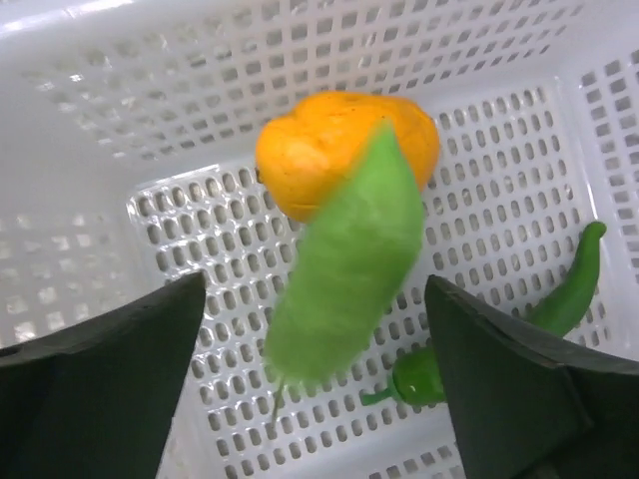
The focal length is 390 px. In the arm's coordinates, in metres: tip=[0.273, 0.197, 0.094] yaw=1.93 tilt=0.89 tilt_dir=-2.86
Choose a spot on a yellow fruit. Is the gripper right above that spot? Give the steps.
Yellow fruit: at (307, 150)
Going straight down, the gripper lands at: (313, 286)
Error right in the picture ≈ -0.001 m
Error up in the picture ≈ 0.059 m
Picture right, in the arm's axes = (cos(yaw), sin(yaw)) = (cos(1.93), sin(1.93)) = (-0.352, 0.936)
Picture up, in the arm's axes = (-sin(yaw), cos(yaw)) = (-0.936, -0.352)
Move = error right × picture right + error up × picture up = -0.001 × (-0.352, 0.936) + 0.059 × (-0.936, -0.352) = (-0.055, -0.022) m
New position = tip + move = (0.273, 0.197) + (-0.055, -0.022) = (0.218, 0.175) m
Distance to move = √((-0.055)² + (-0.022)²) = 0.059 m
Lined up (within 0.02 m)? 0.059 ≥ 0.02, so no
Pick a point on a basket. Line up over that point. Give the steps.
Basket: at (138, 102)
Going straight down, the gripper lands at: (313, 286)
Error right in the picture ≈ -0.074 m
Error up in the picture ≈ 0.077 m
Picture right, in the arm's axes = (cos(yaw), sin(yaw)) = (cos(1.93), sin(1.93)) = (-0.352, 0.936)
Picture up, in the arm's axes = (-sin(yaw), cos(yaw)) = (-0.936, -0.352)
Move = error right × picture right + error up × picture up = -0.074 × (-0.352, 0.936) + 0.077 × (-0.936, -0.352) = (-0.046, -0.096) m
New position = tip + move = (0.273, 0.197) + (-0.046, -0.096) = (0.227, 0.101) m
Distance to move = √((-0.046)² + (-0.096)²) = 0.106 m
Already lined up (within 0.02 m)? 0.106 ≥ 0.02, so no
